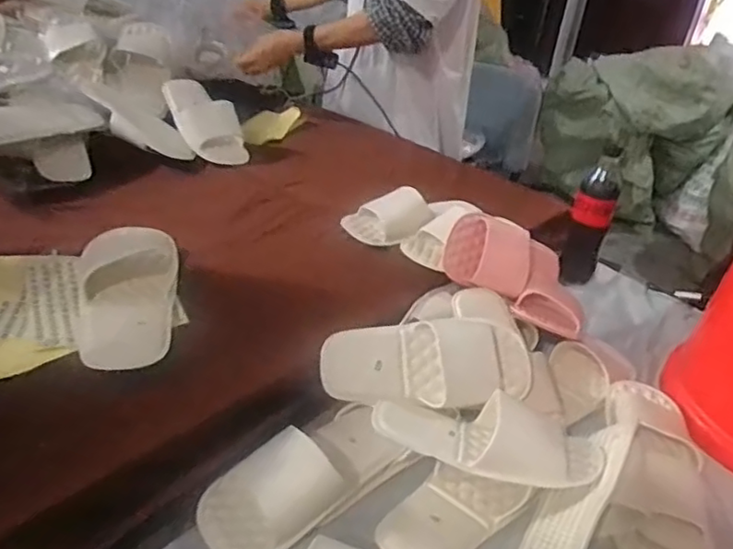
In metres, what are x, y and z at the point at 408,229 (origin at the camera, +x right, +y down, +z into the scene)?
(0.060, -0.063, 0.911)

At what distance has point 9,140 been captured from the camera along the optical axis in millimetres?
1008

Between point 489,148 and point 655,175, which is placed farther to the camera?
point 655,175

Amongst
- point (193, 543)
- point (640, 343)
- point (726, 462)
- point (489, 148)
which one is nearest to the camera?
point (193, 543)

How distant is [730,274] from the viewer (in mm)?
802

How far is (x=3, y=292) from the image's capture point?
2.492 ft

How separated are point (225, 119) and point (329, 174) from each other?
0.207 m

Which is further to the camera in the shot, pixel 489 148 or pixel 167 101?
pixel 489 148

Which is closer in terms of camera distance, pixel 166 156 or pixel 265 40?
pixel 166 156

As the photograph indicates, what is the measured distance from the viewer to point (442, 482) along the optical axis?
2.273ft

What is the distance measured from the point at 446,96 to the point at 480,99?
563mm

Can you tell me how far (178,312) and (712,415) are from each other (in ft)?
2.117

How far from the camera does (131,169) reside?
3.468 ft

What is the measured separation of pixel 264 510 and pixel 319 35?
2.840ft

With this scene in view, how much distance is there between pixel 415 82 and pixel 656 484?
34.86 inches

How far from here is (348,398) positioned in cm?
71.5

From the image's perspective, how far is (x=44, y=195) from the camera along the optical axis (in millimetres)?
948

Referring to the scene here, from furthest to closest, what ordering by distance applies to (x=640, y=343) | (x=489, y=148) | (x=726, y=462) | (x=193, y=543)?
1. (x=489, y=148)
2. (x=640, y=343)
3. (x=726, y=462)
4. (x=193, y=543)

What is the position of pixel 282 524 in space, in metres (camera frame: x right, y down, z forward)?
(-0.079, 0.235, 0.607)

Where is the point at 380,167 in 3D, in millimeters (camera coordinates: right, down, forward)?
(25, -193, 1158)

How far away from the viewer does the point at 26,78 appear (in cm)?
106.4

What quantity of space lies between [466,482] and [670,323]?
0.510 metres

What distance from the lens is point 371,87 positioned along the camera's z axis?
131.2cm
